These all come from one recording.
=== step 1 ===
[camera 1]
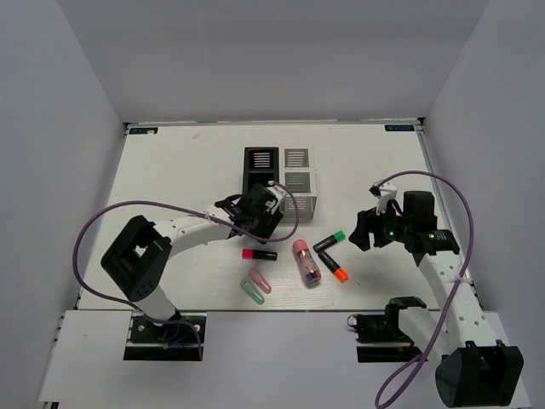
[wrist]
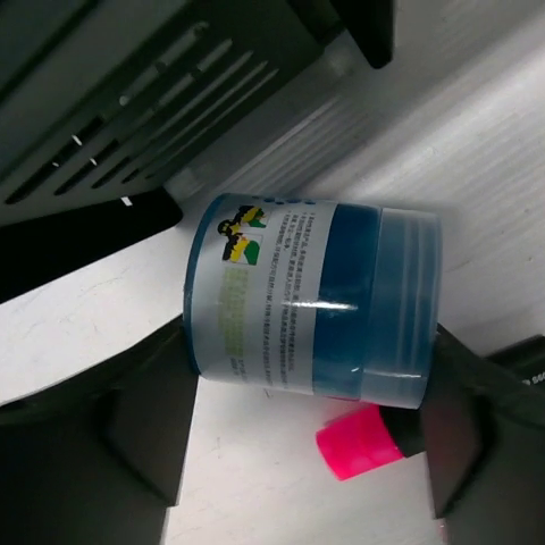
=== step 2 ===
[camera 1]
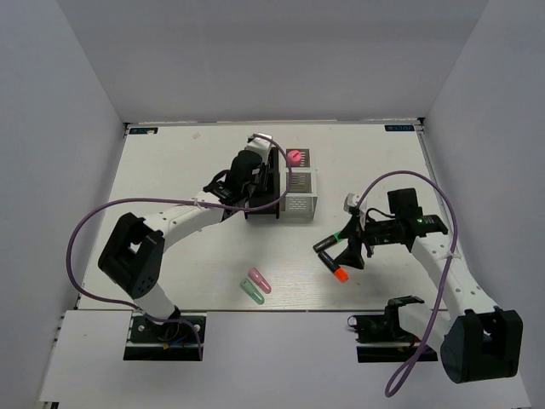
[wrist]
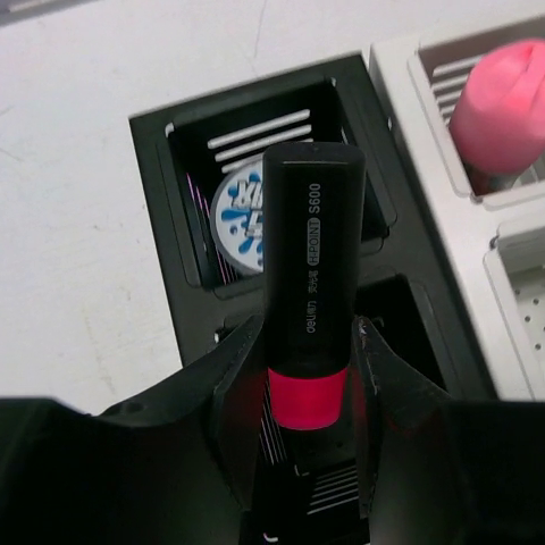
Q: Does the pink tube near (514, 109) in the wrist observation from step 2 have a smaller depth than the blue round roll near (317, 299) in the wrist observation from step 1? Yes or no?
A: no
